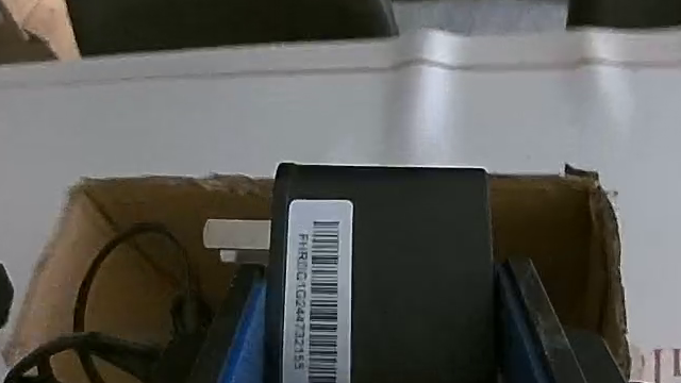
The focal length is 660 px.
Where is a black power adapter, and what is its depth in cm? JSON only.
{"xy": [380, 307], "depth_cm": 10.9}
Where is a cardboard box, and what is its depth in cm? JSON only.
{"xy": [558, 221], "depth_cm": 24.2}
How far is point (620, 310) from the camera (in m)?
0.189
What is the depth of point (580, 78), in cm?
45.3
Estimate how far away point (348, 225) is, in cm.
11.7
